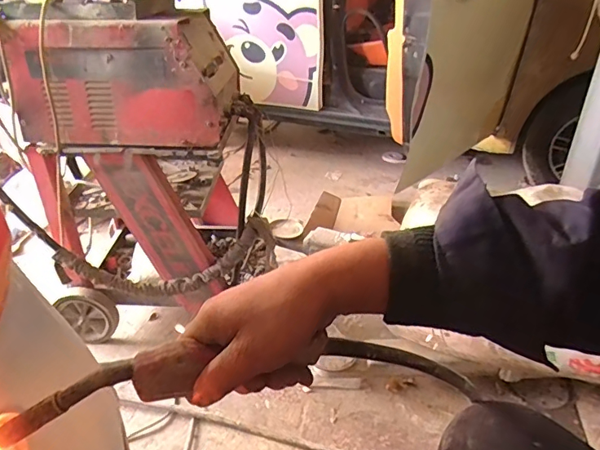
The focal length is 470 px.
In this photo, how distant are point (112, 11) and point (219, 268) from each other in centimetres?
65.0

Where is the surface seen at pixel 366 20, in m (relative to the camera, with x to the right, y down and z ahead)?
(0.333, -1.028, 2.357)

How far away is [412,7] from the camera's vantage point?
1.359 meters

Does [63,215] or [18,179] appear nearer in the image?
[63,215]

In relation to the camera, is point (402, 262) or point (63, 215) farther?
point (63, 215)

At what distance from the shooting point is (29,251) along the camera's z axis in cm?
169.7

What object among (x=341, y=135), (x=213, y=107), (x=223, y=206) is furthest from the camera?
(x=341, y=135)

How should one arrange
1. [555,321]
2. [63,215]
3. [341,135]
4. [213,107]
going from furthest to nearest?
[341,135]
[63,215]
[213,107]
[555,321]

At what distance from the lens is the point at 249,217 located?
1243 millimetres

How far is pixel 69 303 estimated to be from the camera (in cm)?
128.9

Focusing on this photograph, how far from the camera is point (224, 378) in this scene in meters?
0.355

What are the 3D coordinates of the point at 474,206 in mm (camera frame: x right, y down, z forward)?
(130, -14, 359)

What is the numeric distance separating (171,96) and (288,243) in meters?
0.767

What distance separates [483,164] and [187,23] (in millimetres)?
1633

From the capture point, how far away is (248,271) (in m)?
1.456

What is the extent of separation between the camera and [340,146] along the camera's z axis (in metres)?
2.617

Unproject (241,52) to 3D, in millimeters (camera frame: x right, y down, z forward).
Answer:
(-296, -874, 2359)

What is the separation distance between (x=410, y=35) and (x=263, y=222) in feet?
2.314

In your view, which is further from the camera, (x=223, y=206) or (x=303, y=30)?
(x=303, y=30)

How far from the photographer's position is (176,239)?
1196 mm

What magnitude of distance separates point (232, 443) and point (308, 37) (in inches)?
71.96

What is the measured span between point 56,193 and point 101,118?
0.790 feet

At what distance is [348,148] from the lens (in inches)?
102.19
